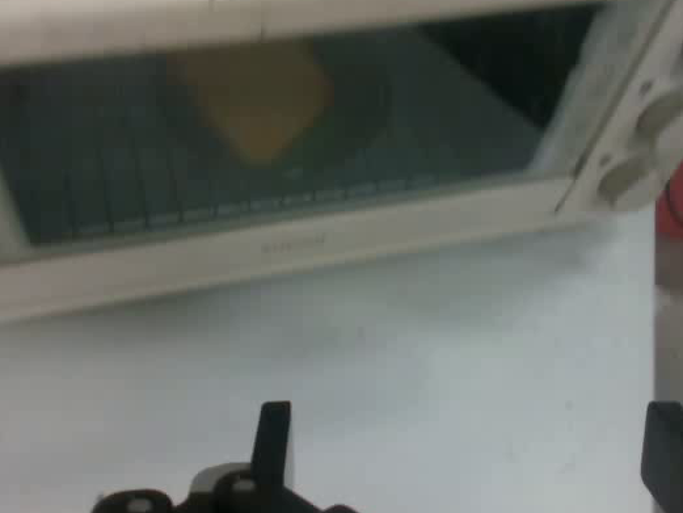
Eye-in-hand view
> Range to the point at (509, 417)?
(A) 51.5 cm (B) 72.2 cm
(A) 51.5 cm
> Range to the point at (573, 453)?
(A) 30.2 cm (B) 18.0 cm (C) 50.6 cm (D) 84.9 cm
(C) 50.6 cm
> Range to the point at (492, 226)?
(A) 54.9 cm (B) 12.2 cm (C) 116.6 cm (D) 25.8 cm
(A) 54.9 cm
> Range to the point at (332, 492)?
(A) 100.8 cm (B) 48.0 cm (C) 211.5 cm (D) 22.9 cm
(B) 48.0 cm
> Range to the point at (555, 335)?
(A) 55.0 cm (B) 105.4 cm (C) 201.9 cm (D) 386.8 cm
(A) 55.0 cm
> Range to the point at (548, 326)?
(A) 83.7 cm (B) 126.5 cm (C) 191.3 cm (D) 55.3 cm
(D) 55.3 cm
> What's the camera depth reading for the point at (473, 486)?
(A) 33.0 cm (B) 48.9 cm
(B) 48.9 cm
